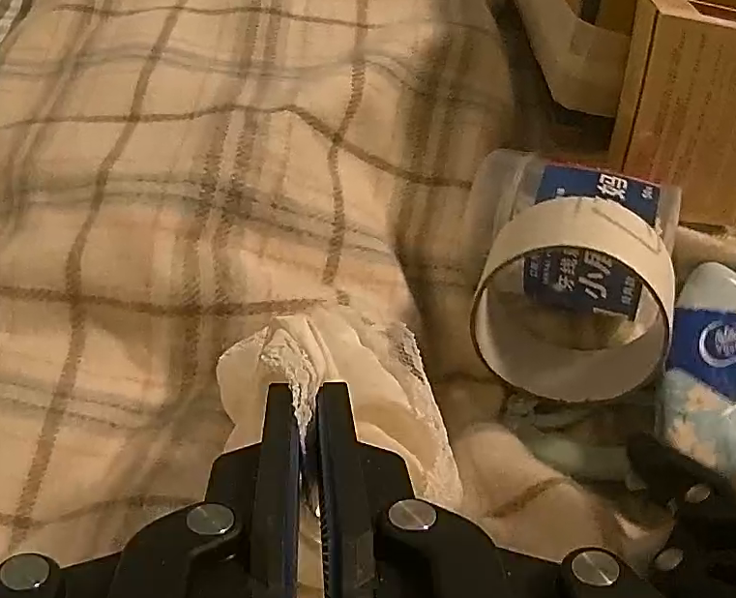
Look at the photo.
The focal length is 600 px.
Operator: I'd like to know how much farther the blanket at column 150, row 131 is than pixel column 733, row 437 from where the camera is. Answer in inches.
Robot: 2
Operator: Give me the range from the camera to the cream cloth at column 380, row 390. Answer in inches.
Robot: 5
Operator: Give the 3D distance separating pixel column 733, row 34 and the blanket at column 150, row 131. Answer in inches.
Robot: 10
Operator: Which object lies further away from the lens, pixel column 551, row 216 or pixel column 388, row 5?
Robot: pixel column 388, row 5
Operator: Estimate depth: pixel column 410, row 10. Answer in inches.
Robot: 12
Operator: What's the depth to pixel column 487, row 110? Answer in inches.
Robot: 11
